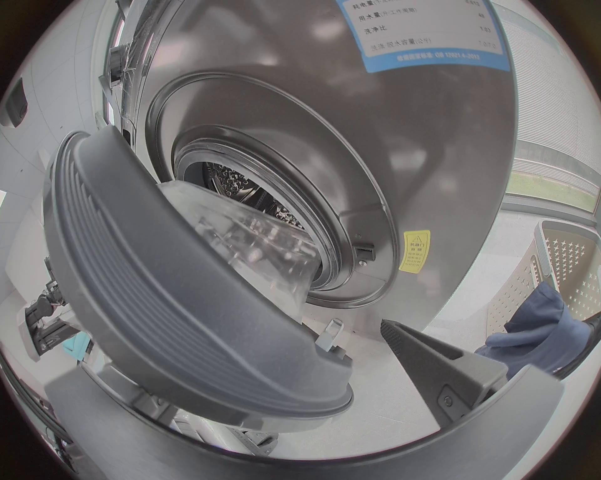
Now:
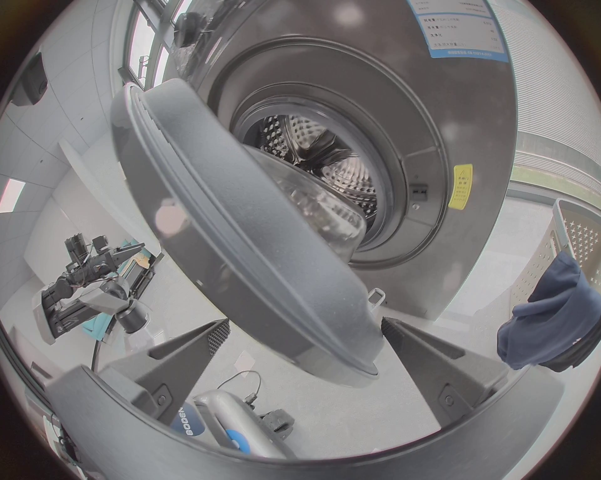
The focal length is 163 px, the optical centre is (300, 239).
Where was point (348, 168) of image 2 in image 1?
hidden
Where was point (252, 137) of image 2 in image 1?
[197, 173]
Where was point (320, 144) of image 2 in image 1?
hidden
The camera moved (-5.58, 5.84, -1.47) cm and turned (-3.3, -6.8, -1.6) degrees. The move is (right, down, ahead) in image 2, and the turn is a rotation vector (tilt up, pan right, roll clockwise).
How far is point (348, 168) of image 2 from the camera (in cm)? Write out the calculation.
Same point in image 1: hidden, so can't triangulate
Depth ≈ 49.3 cm
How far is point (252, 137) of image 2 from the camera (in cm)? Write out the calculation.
Same point in image 1: (197, 173)
Lens distortion: too large to triangulate
Depth ≈ 26.8 cm
